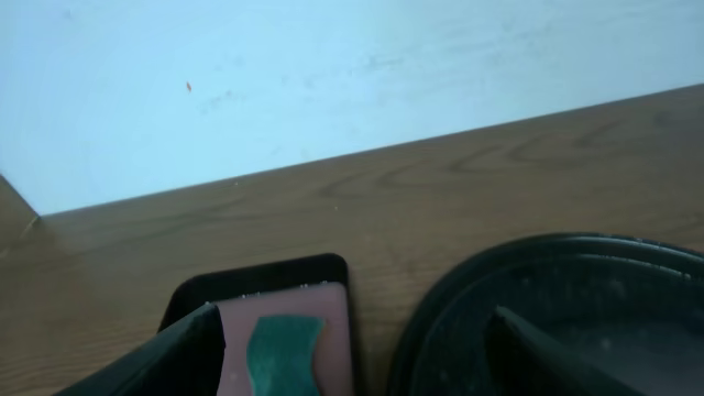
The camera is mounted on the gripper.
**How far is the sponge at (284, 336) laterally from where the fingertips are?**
left 6.3 cm

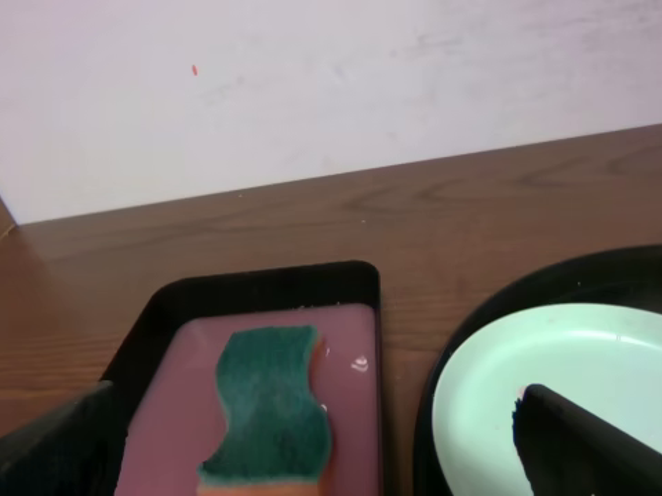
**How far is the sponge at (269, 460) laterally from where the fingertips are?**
left 2.6 cm

